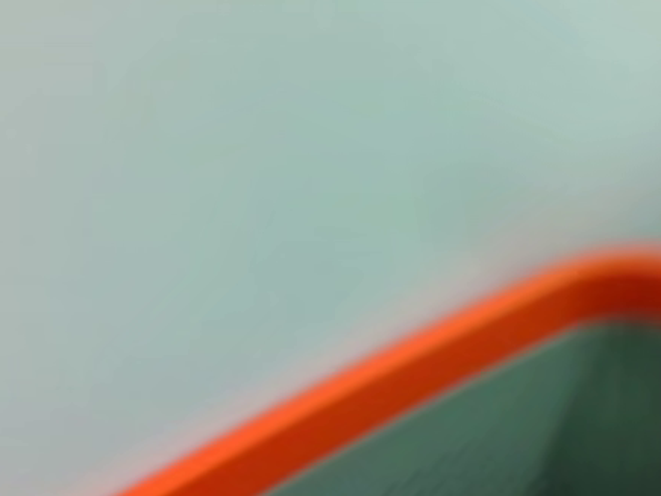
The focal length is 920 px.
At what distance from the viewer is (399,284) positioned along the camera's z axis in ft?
0.926

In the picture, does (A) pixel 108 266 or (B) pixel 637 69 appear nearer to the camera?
(A) pixel 108 266

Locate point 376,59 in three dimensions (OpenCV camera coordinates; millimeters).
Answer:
(12, -47, 232)

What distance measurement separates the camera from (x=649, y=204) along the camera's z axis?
33.2cm

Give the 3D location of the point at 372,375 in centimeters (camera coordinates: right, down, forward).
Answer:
(1.3, 3.9, 28.1)

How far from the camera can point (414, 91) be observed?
24.4 centimetres

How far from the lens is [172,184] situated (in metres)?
0.222

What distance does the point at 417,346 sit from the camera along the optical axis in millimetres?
286

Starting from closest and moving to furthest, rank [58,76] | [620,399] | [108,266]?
1. [58,76]
2. [108,266]
3. [620,399]

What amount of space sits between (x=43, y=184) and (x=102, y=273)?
3.0 cm

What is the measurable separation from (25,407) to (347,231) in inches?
3.79

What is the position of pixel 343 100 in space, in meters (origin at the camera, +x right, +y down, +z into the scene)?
(0.003, -0.037, 0.233)

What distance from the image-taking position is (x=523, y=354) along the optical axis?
1.010 feet

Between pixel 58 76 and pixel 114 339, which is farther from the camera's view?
pixel 114 339

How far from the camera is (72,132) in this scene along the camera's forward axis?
0.658ft

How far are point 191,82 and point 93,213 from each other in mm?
38

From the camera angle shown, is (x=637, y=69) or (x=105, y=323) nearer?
(x=105, y=323)

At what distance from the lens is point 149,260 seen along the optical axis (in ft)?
0.771

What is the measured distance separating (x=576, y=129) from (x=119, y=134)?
0.149m

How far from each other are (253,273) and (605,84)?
125mm

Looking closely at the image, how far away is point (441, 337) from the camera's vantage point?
0.287 metres

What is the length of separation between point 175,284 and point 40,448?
0.057m

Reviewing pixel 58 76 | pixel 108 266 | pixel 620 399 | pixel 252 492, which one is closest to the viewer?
pixel 58 76
